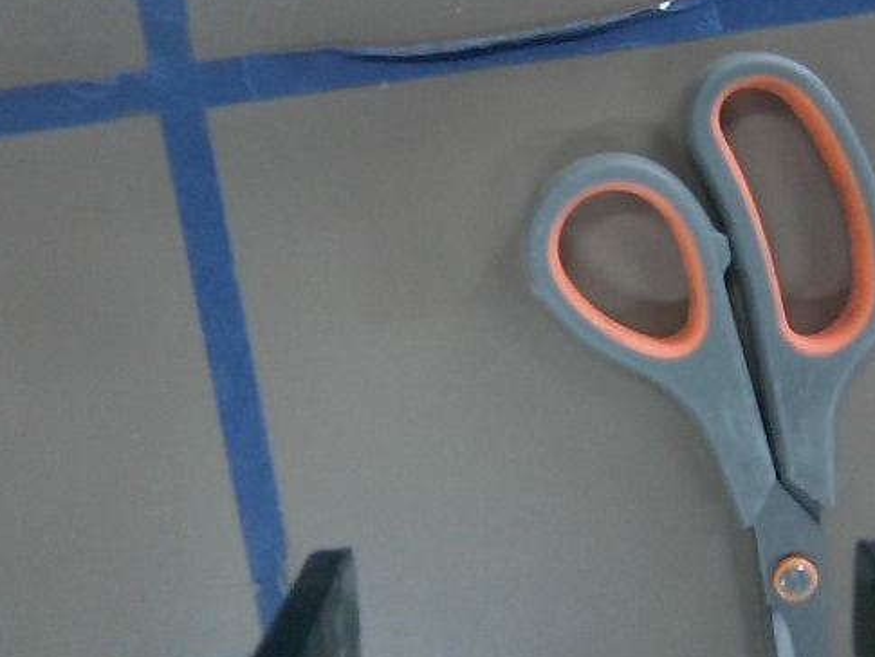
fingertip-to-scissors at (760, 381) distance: 6 cm.
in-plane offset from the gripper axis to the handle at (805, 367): Right: 5 cm; up: 3 cm.
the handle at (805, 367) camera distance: 19 cm.
